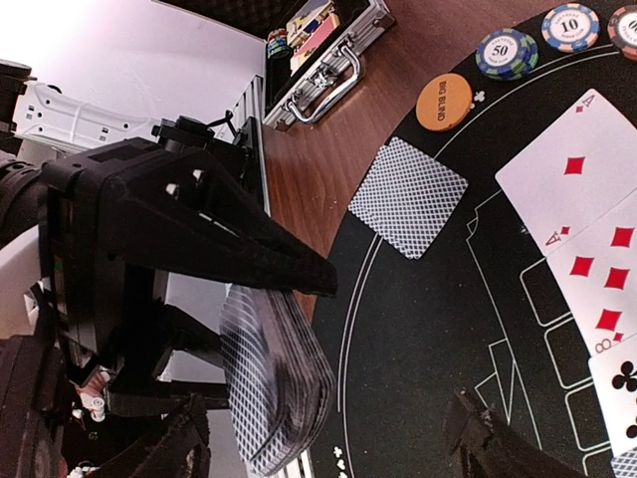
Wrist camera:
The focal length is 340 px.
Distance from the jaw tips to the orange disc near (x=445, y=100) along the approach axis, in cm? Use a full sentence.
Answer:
Along the tool axis, the orange disc near (x=445, y=100) sits beyond the tool tip by 18.1 cm.
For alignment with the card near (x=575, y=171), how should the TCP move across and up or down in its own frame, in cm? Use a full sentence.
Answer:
The sideways and vertical offset from the gripper's axis to the card near (x=575, y=171) is 13.3 cm to the right and 6.1 cm up.
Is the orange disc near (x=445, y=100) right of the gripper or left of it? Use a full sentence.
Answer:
In the photo, the orange disc near (x=445, y=100) is found to the right of the gripper.
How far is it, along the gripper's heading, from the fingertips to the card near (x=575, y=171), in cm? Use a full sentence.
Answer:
Projected onto the approach axis, the distance from the fingertips to the card near (x=575, y=171) comes to 8.4 cm.
